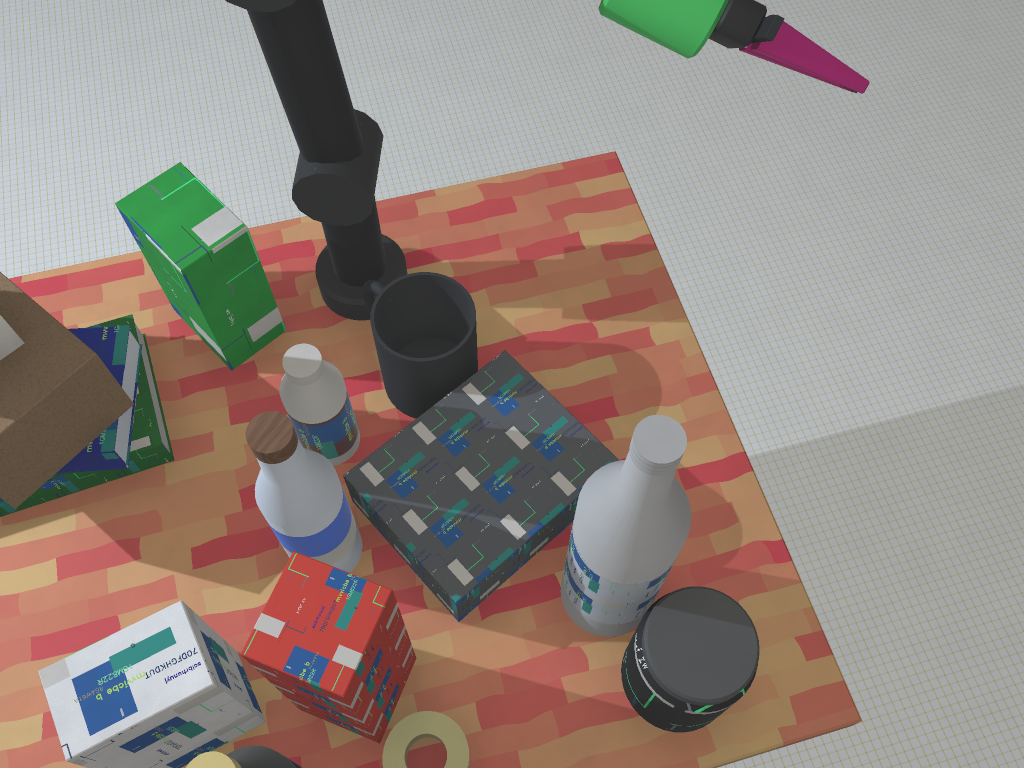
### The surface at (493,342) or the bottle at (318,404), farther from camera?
The surface at (493,342).

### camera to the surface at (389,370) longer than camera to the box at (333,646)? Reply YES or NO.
YES.

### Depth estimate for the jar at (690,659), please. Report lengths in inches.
Approx. 25.7in.

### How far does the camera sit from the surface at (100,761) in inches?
Approx. 24.3in.

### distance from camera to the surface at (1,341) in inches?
Approx. 27.6in.

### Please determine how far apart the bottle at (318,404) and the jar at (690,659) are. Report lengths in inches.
Approx. 13.4in.

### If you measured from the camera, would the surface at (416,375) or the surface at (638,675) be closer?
The surface at (638,675).

